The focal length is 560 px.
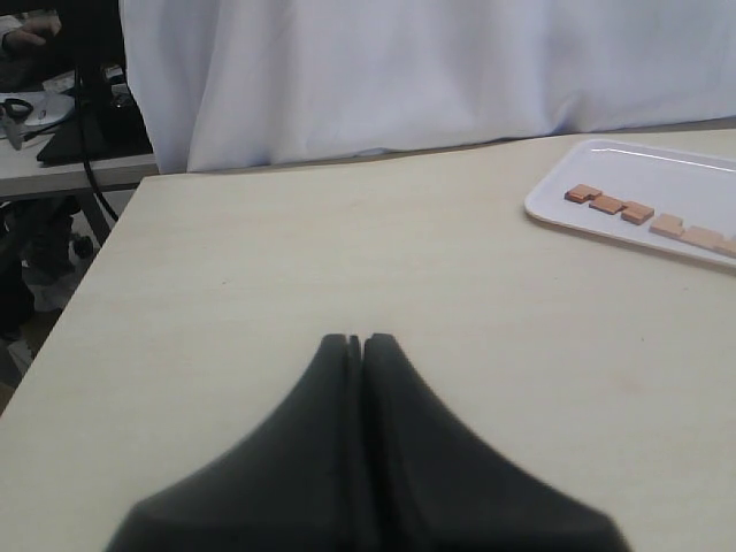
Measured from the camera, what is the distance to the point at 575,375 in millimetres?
354

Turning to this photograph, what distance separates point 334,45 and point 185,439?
0.43 m

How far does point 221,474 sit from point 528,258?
1.413 ft

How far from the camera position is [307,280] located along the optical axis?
478 millimetres

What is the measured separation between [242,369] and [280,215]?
0.22 m

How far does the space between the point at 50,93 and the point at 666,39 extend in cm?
90.9

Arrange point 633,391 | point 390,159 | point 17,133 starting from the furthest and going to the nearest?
point 17,133 → point 390,159 → point 633,391

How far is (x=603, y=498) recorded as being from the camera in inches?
11.14

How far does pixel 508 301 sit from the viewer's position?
0.42 metres

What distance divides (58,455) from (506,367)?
283 millimetres

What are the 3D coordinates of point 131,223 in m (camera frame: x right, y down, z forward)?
(-0.245, -0.028, 0.596)

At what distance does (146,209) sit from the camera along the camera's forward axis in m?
0.62

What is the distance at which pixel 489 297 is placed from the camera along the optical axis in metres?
0.43

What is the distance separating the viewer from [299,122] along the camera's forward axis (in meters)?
0.64

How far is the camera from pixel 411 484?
0.06m

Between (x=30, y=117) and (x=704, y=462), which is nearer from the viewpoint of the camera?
(x=704, y=462)

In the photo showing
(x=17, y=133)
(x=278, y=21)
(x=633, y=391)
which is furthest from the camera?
(x=17, y=133)

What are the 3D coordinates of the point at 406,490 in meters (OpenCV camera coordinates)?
(0.004, 0.026, 0.063)

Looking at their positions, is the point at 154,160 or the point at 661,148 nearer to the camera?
the point at 661,148

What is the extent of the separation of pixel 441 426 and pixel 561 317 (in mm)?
344

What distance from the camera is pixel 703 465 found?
292 mm

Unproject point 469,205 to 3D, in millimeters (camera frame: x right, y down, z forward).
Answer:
(102, -44, 556)

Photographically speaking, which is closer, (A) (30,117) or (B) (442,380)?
(B) (442,380)
